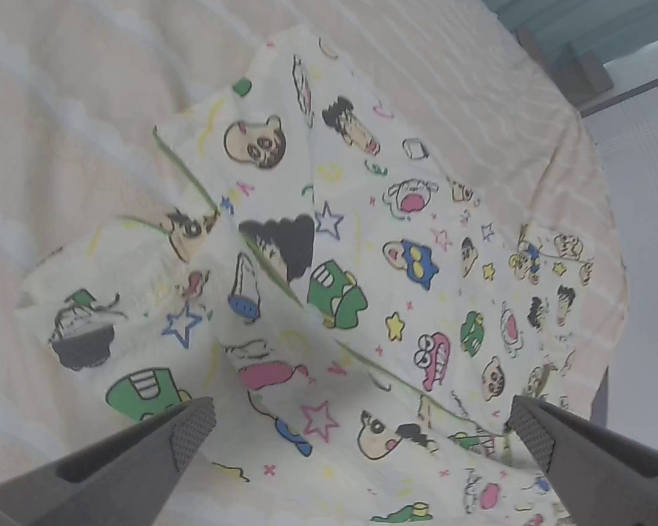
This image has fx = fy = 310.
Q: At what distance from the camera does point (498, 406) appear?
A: About 11.7 inches
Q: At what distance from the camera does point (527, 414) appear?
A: About 3.0 inches
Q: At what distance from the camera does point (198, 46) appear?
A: About 7.8 inches
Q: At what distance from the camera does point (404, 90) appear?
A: About 13.2 inches
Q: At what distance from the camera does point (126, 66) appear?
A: About 6.5 inches
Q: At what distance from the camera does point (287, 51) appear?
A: About 8.8 inches
